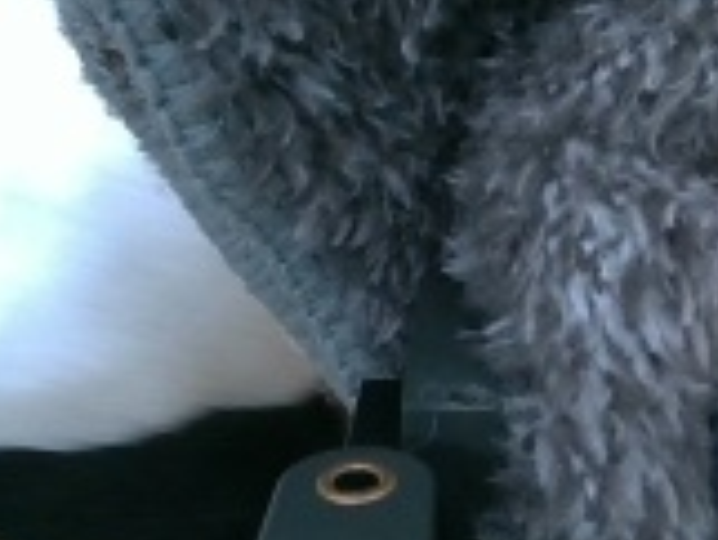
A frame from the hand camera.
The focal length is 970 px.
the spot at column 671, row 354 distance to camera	8 centimeters
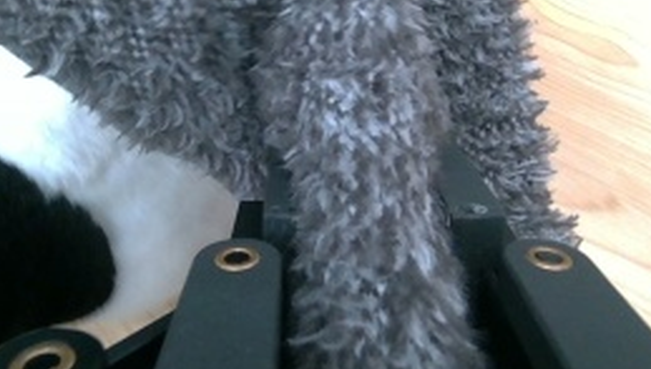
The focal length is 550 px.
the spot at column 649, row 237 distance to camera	18 centimeters
